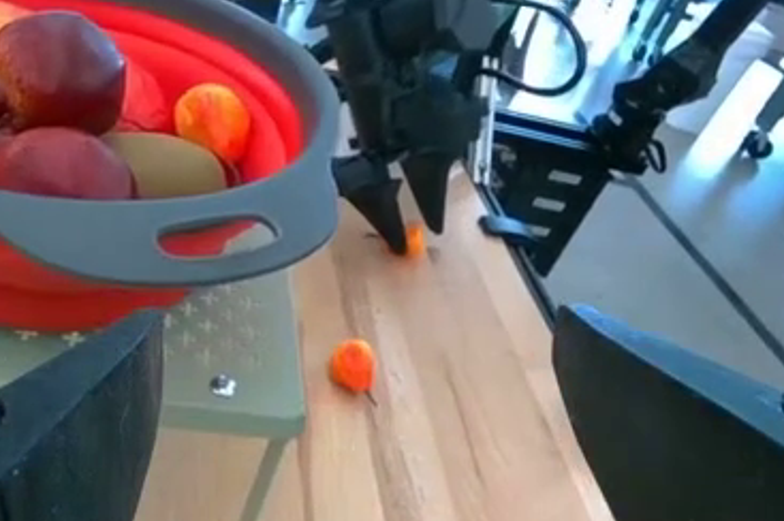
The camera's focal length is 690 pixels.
Hit the kiwi @ (174,167) sideways toward the nearest side edge of the frame. Which way is that, left or right?
a) right
b) left
=> b)
Is less or more of the kiwi @ (174,167) found on the photo's left half than on its right half?
a) less
b) more
=> b)
Would the bowl @ (88,267) sit on the right once the photo is rotated through 180 degrees?
a) yes
b) no
=> a)
Suppose someone pokes the bowl @ (88,267) so it slides right in the picture; does it go toward the centre or away from the centre of the frame?
a) away from the centre
b) toward the centre
=> b)
